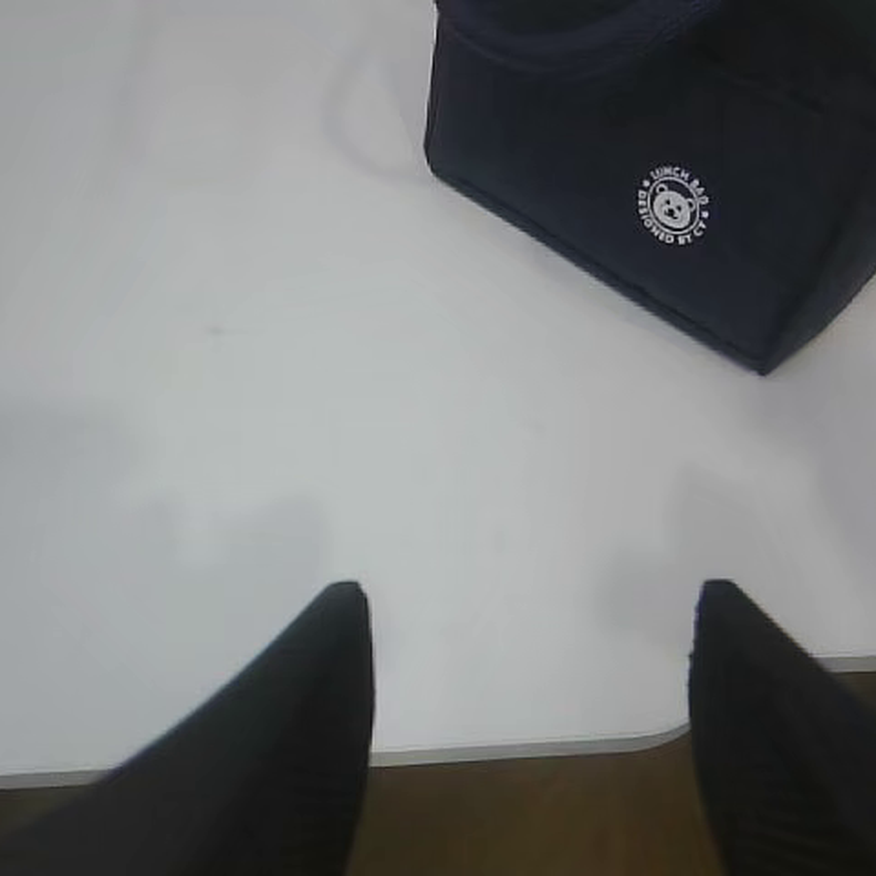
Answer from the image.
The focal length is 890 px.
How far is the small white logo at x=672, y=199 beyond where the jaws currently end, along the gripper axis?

26.1 centimetres

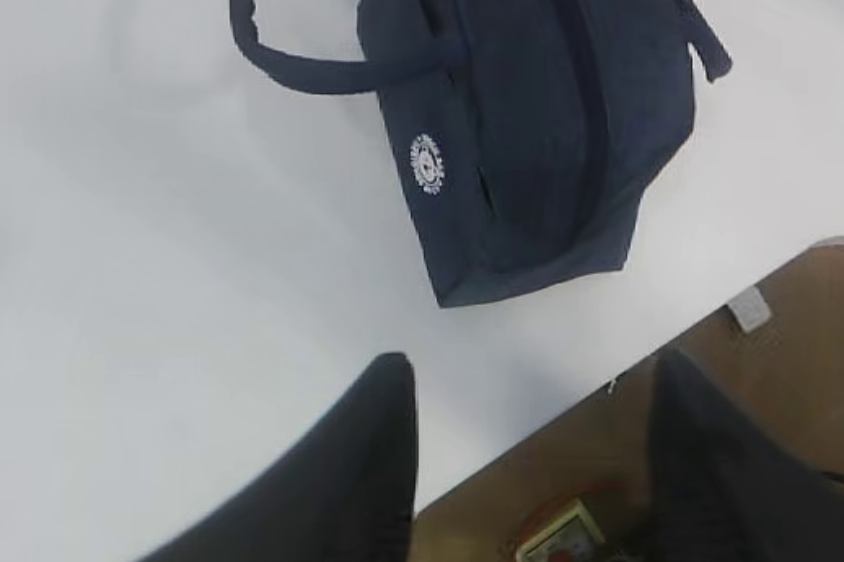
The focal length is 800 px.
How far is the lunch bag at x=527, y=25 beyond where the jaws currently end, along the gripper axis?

26.4 centimetres

